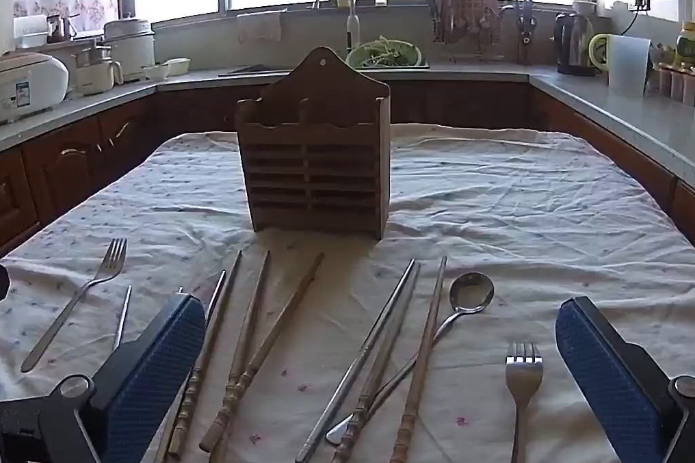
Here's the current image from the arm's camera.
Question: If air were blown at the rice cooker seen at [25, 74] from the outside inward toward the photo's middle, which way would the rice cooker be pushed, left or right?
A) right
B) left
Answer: A)

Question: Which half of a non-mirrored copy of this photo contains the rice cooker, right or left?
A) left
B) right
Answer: A)

